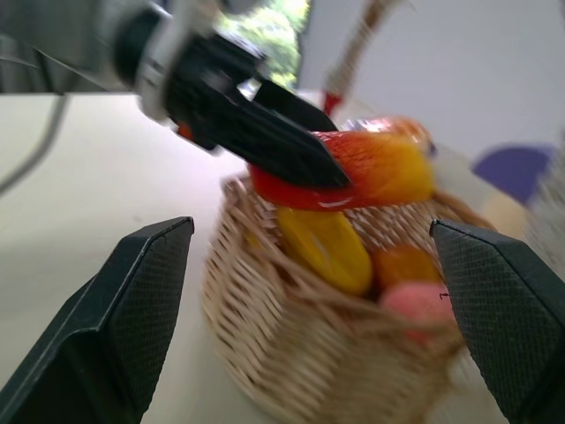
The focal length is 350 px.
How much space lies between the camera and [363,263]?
0.274 m

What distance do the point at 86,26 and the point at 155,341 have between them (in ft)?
0.546

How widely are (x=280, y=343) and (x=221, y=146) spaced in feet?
0.345

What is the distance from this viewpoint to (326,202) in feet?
0.581

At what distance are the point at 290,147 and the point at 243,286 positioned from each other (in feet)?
0.260

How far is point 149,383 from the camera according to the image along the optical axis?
70 millimetres

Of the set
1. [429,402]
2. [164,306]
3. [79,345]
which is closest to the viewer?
[79,345]

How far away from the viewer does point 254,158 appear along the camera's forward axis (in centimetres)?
17.0

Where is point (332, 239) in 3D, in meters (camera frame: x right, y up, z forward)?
(0.041, -0.021, 0.266)

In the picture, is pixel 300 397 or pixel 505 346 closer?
pixel 505 346

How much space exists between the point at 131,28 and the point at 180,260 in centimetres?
13.9

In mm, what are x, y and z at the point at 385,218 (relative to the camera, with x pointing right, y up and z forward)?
(101, -6, 328)

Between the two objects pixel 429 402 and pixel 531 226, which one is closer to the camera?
pixel 531 226

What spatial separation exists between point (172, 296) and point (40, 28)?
0.163 meters

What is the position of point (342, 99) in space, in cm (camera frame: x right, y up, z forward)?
(4.5, 7.9, 24.5)

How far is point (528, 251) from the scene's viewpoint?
0.238 ft

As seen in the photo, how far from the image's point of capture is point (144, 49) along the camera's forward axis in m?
0.171

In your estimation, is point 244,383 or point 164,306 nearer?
point 164,306

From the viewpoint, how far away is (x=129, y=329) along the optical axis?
6.2 cm

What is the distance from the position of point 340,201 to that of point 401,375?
9.4 cm

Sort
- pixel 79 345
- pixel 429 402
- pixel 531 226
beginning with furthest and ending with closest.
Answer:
pixel 429 402 → pixel 531 226 → pixel 79 345

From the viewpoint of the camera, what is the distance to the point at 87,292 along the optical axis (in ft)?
0.203

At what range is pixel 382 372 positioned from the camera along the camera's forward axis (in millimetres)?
175
